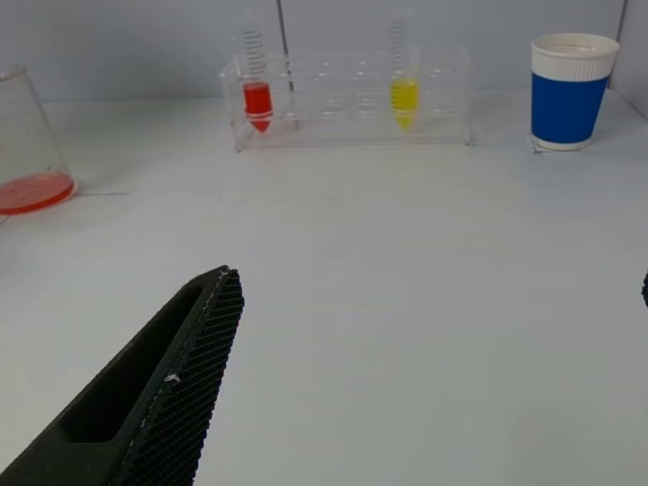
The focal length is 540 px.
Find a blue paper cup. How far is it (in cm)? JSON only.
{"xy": [572, 61], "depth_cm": 45.9}
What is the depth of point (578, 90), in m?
0.47
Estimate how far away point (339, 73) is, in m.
0.67
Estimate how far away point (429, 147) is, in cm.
53.9
